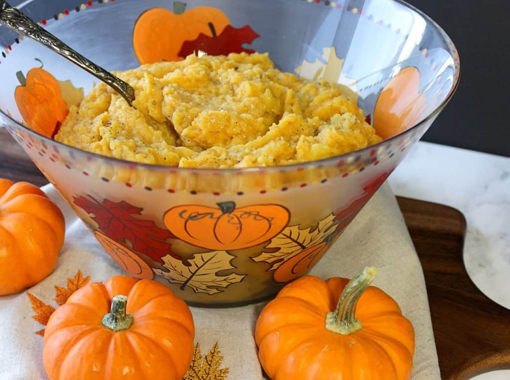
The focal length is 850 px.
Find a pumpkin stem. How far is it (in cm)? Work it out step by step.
Pixel: (349, 304)
Edge pixels: (335, 332), (368, 267)
Apparent size = √((368 - 335)² + (332 - 267)²) = 73 px
Real size ≈ 3.5 cm
Depth = focal length · real size / apparent size = 850 · 3.5 / 73 = 40.8 cm
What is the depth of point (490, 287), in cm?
51.9
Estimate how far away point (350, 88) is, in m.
0.509
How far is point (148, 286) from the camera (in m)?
0.424
